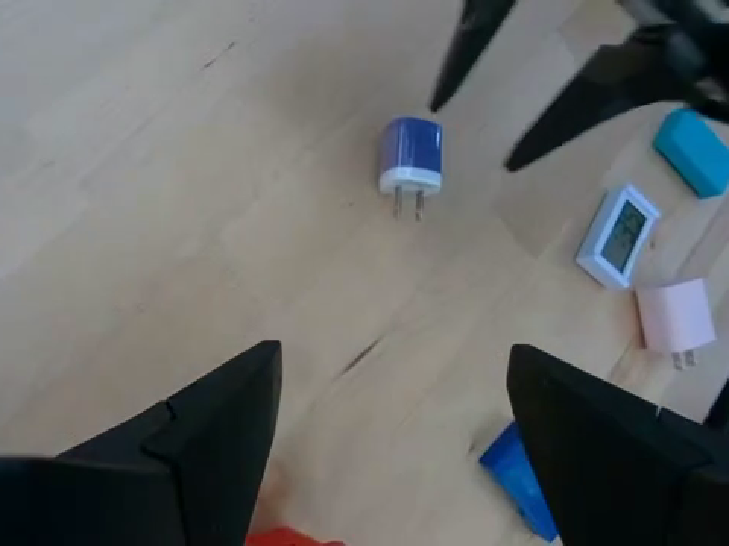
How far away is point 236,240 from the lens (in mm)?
245

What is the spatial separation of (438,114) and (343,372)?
0.16 metres

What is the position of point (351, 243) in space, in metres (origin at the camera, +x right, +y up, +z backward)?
(-0.007, 0.016, -0.269)

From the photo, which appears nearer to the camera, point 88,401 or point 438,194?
point 88,401

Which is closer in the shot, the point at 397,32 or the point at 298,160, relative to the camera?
the point at 298,160

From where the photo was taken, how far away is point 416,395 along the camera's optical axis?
0.28 meters

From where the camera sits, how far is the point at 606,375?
1.085 feet

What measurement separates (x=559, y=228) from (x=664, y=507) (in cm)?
28.5

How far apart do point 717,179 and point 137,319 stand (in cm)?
39.8

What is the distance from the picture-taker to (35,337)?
20.8 cm

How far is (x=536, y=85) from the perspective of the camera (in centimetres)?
32.7

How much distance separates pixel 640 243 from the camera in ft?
1.09

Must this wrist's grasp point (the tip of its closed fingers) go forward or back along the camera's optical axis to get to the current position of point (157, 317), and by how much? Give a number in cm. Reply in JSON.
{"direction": "forward", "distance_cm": 11.8}

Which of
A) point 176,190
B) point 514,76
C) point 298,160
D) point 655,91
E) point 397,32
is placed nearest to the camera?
point 655,91

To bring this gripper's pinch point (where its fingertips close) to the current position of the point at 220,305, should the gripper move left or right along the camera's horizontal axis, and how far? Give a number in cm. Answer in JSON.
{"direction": "left", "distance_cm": 7.7}

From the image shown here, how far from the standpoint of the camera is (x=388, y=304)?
0.27m

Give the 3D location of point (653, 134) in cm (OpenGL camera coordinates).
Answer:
(21.2, 10.2, -36.6)

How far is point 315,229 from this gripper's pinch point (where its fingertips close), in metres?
0.16

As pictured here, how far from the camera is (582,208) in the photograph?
33.4 centimetres

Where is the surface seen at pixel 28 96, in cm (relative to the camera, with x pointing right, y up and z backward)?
(-15.1, 8.0, -21.5)

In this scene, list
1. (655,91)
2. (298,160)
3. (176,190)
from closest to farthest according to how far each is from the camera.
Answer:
(655,91)
(176,190)
(298,160)

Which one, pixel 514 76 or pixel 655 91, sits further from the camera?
pixel 514 76

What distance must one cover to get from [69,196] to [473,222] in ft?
0.71

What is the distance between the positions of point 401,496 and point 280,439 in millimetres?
77

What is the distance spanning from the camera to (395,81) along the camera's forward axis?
0.943ft

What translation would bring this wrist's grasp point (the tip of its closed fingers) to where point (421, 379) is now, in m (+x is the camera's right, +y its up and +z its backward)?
(0.025, -0.040, -0.168)

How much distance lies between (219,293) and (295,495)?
0.11 meters
